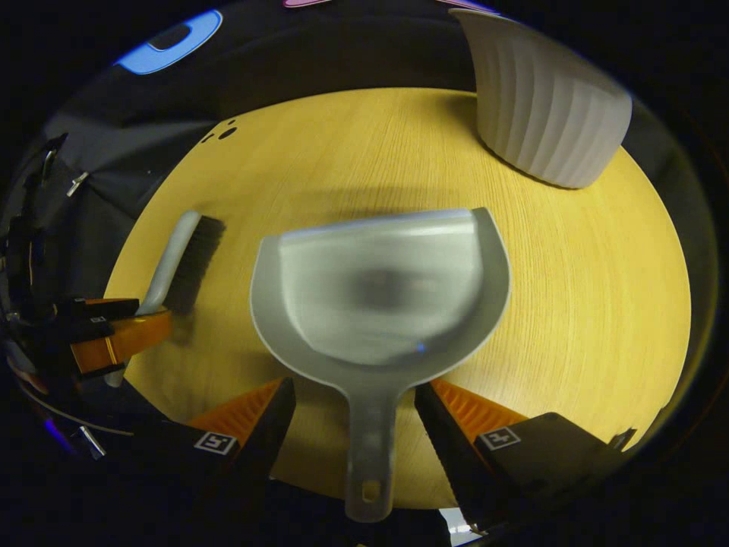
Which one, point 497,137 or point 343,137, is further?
point 343,137

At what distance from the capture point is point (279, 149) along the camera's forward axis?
30.1 cm

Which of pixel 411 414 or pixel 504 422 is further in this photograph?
pixel 411 414

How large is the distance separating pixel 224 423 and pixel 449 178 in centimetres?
28.4

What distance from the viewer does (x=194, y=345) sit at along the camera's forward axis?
202 mm

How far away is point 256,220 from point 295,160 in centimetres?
11.1

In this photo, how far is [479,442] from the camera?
0.067m

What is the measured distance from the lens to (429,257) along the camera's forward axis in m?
0.180

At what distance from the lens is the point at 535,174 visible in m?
0.192

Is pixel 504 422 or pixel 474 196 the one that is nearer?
pixel 504 422

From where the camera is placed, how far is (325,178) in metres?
0.253

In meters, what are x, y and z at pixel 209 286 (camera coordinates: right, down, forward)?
(-0.168, 0.016, 0.226)

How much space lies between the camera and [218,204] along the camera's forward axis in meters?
0.279

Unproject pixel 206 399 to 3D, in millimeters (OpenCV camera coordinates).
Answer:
(-158, 145, 176)

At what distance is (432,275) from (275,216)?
0.178 m

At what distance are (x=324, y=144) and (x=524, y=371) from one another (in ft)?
1.178

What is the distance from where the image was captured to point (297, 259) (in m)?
0.194

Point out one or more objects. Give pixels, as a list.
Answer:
- dustpan handle (371, 448)
